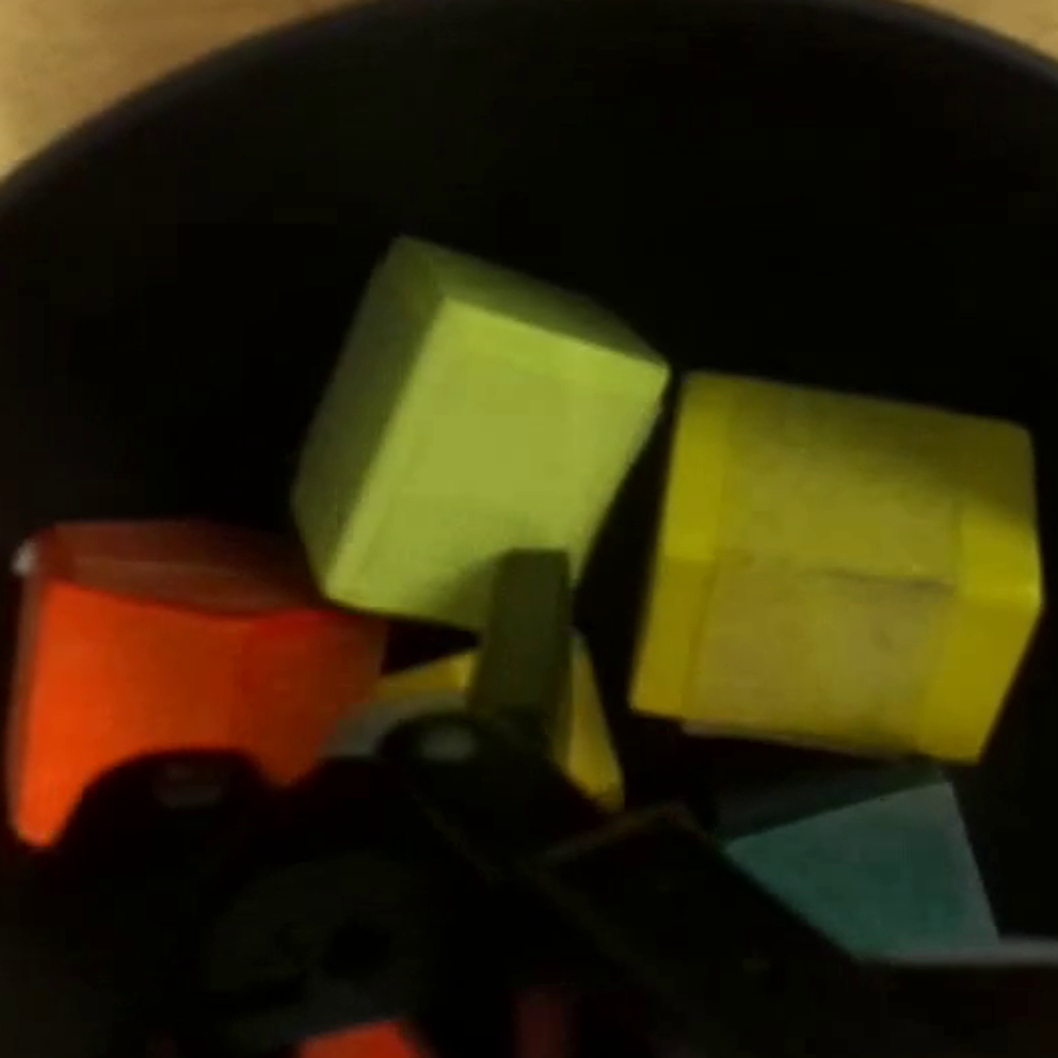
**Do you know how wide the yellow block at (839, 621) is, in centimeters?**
4.0 centimeters

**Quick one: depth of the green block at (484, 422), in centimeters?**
14.4 centimeters

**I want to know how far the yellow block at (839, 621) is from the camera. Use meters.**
0.153 meters

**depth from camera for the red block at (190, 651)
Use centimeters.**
14.4 centimeters

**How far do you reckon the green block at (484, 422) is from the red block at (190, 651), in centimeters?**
3.7 centimeters

